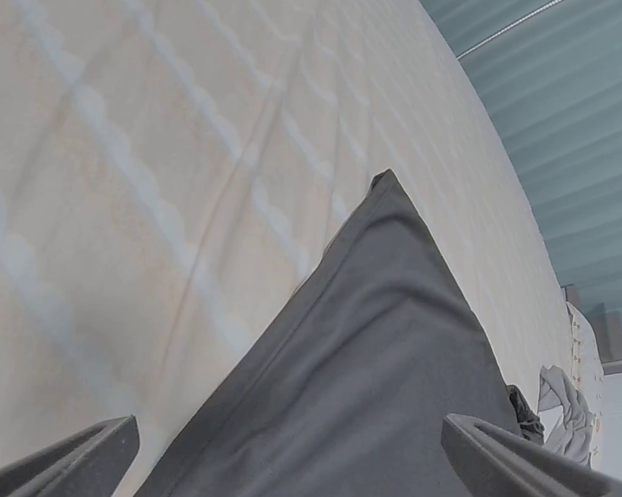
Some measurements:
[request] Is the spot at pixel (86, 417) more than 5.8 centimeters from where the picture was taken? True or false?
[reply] True.
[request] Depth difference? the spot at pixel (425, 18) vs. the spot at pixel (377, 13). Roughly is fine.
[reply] 36 centimeters.
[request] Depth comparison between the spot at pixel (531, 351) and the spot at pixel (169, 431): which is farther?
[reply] The spot at pixel (531, 351).
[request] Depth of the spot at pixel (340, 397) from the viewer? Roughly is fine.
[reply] 22 centimeters.
